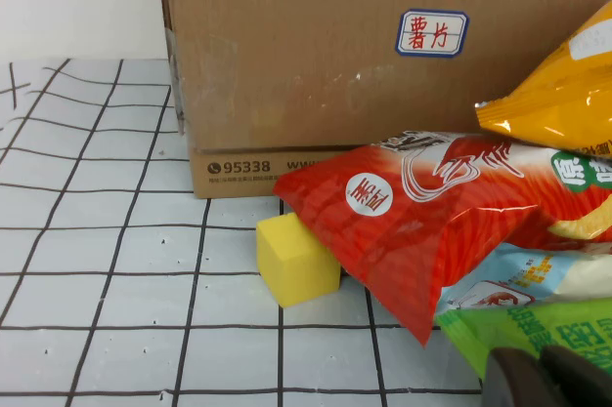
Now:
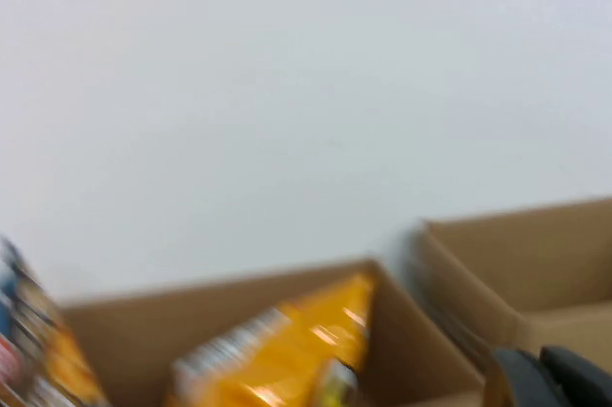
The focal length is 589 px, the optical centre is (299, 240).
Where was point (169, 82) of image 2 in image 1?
out of view
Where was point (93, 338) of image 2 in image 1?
out of view
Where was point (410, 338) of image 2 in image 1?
out of view
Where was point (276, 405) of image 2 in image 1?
out of view
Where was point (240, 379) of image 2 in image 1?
out of view
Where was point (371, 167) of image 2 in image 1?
out of view
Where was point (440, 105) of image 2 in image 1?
out of view
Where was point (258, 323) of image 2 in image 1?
out of view
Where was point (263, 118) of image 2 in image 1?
out of view
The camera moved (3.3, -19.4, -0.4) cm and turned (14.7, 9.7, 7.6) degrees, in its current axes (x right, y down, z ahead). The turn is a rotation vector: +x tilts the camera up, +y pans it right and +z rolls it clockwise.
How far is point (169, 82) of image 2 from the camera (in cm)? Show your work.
Same point in image 1: out of view, so can't triangulate
Depth ≈ 46.1 cm
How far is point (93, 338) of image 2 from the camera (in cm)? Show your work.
Same point in image 1: out of view, so can't triangulate
Depth ≈ 48.7 cm
